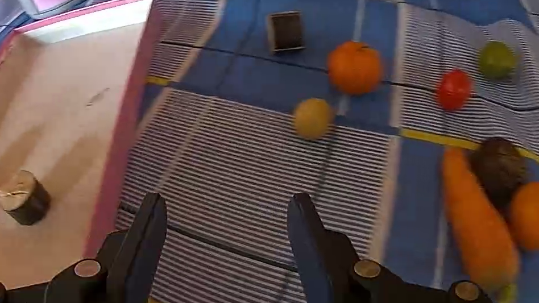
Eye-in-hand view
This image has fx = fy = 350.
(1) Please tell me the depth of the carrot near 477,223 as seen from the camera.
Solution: roughly 13.7 cm
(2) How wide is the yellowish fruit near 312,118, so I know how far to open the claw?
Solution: roughly 2.6 cm
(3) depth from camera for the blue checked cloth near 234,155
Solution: roughly 21.9 cm
